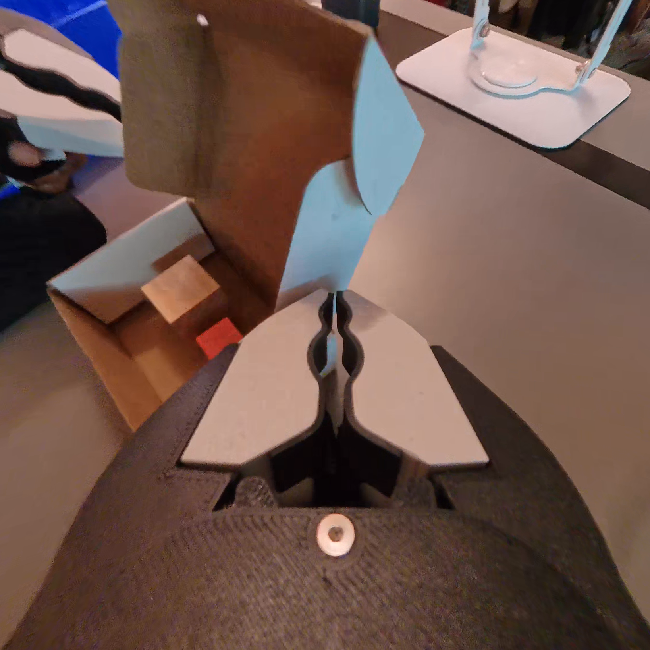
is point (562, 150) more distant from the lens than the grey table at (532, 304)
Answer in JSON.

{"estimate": true}

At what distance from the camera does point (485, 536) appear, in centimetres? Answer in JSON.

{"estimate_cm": 5.0}

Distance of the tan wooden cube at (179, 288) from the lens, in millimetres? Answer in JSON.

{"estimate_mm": 214}

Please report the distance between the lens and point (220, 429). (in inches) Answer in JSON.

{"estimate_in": 2.8}

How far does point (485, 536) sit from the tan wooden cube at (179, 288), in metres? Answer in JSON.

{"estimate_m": 0.212}

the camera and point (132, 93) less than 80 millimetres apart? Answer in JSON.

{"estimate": false}

